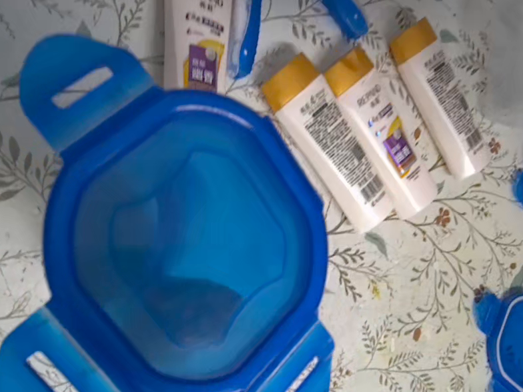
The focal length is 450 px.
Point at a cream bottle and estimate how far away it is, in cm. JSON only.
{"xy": [297, 91], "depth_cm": 28.7}
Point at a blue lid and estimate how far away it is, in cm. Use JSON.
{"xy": [514, 319], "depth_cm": 39.9}
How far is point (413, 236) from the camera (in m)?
0.354
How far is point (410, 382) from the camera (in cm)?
34.9
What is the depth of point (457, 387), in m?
0.370
